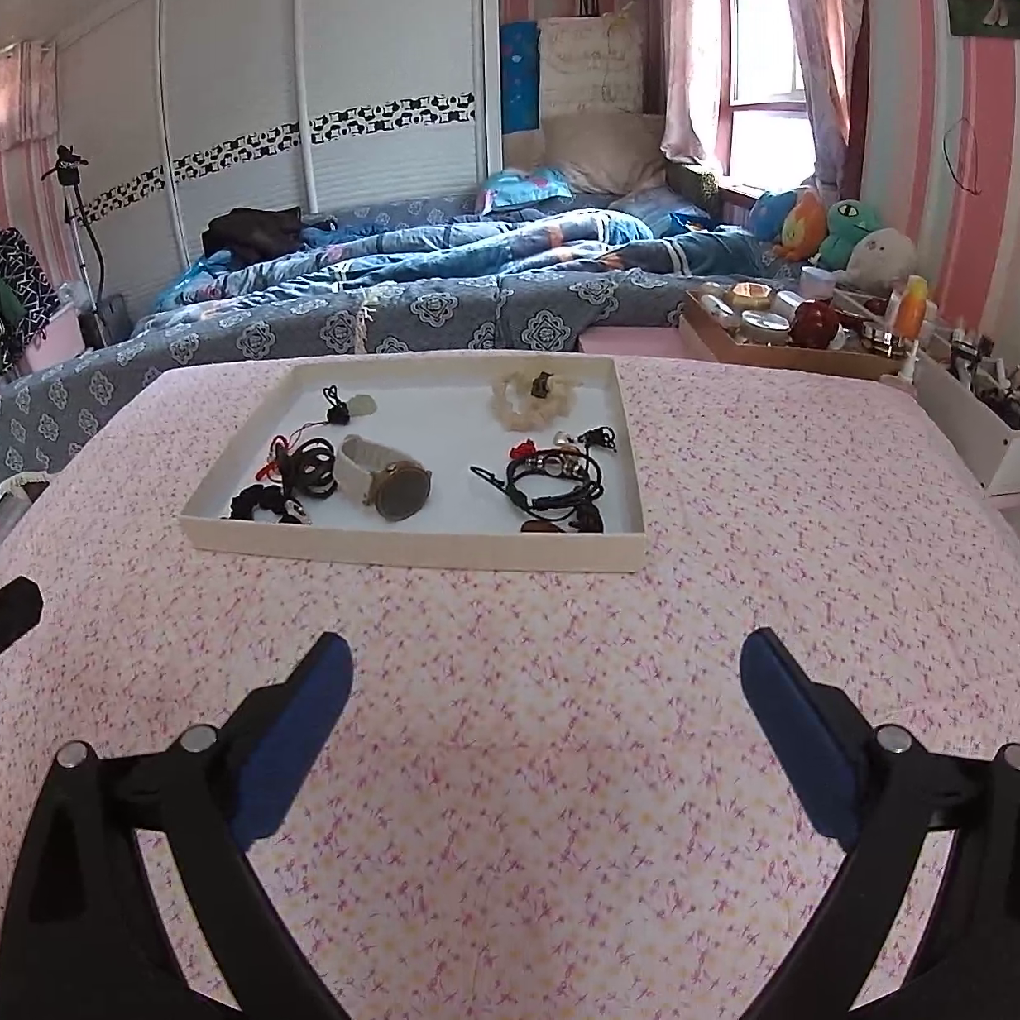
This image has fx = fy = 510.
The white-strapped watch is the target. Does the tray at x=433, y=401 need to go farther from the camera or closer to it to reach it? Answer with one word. closer
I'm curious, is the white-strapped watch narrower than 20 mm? no
